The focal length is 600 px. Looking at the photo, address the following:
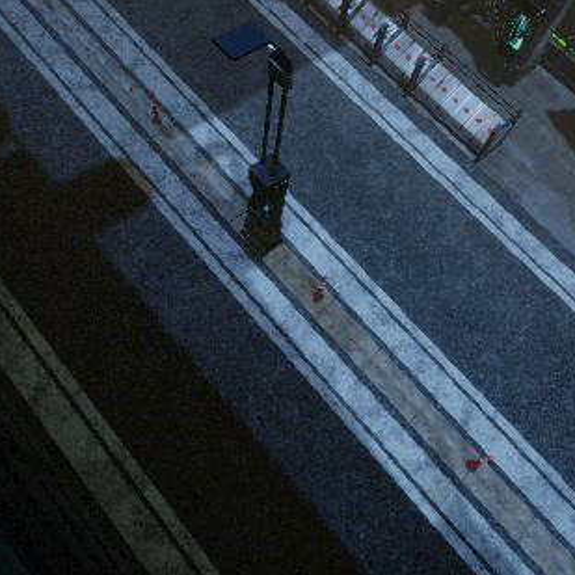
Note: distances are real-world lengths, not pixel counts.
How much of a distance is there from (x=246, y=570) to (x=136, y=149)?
7.77 metres

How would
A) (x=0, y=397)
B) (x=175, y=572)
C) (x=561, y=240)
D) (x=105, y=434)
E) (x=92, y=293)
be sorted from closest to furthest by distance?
(x=0, y=397)
(x=175, y=572)
(x=105, y=434)
(x=92, y=293)
(x=561, y=240)

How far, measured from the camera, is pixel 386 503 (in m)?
10.1

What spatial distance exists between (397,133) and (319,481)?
7.43 m

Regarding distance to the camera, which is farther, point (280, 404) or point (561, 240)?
point (561, 240)

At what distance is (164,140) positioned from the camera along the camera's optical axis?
12342 mm

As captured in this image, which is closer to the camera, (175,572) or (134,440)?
(175,572)

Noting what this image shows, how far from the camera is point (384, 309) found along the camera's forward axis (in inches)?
447

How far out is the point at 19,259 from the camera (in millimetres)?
11152

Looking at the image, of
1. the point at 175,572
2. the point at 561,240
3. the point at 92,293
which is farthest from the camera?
the point at 561,240

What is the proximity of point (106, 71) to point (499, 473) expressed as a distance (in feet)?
36.5

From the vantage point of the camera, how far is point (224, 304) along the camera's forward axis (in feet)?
36.6

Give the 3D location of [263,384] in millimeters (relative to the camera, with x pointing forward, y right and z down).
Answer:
(10666, -350, 1585)

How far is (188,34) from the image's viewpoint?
44.4ft

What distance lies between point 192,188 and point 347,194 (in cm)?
311

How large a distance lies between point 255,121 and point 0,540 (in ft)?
33.0

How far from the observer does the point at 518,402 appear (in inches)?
429

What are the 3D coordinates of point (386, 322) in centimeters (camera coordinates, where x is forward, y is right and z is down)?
(1127, 189, 62)

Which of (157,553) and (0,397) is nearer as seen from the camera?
(0,397)

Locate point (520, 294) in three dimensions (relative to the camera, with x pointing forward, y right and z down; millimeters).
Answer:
(11728, 4748, 140)

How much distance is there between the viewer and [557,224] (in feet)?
40.9

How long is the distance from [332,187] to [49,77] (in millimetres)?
6303

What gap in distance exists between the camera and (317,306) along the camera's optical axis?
11253 mm
